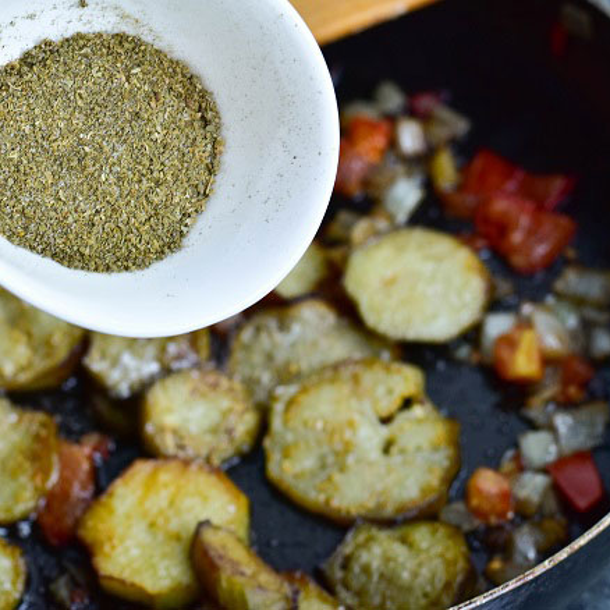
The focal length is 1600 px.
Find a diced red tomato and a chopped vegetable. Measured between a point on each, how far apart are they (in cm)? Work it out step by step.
Diced red tomato: at (524, 231), depth ≈ 41.5 cm
Chopped vegetable: at (68, 493), depth ≈ 37.3 cm
Difference across the image ≈ 13.1 cm
Depth difference = 41.5 − 37.3 = 4.2 cm
Distance = √(difference across the image² + depth difference²) = √(13.1² + 4.2²) = 13.8 cm
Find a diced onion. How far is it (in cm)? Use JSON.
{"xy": [589, 284], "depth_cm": 41.0}
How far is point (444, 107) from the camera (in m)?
0.444
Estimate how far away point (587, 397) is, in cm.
39.6
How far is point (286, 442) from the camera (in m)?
0.376
